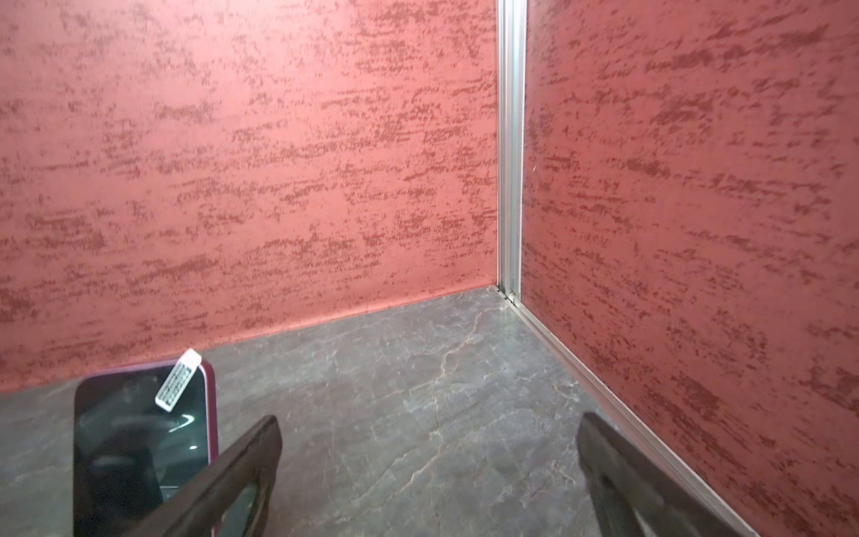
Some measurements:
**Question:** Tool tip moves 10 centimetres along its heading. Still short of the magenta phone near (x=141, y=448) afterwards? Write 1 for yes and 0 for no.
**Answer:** 0

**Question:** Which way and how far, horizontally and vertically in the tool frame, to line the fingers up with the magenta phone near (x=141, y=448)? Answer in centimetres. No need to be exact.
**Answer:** 15 left / 7 down

